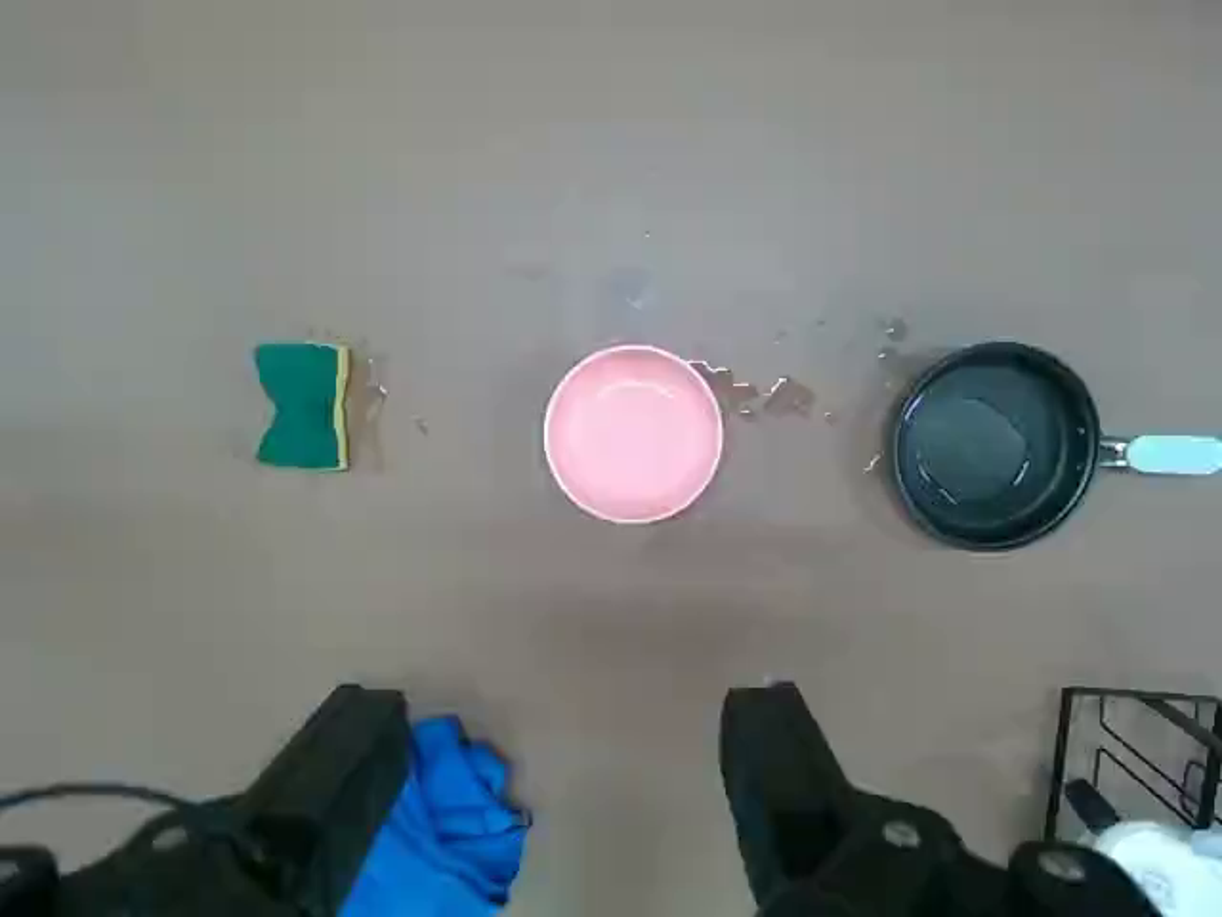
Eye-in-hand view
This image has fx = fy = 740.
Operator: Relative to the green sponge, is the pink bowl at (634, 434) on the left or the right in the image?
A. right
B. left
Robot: A. right
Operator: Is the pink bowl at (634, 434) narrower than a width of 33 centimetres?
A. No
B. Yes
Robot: B. Yes
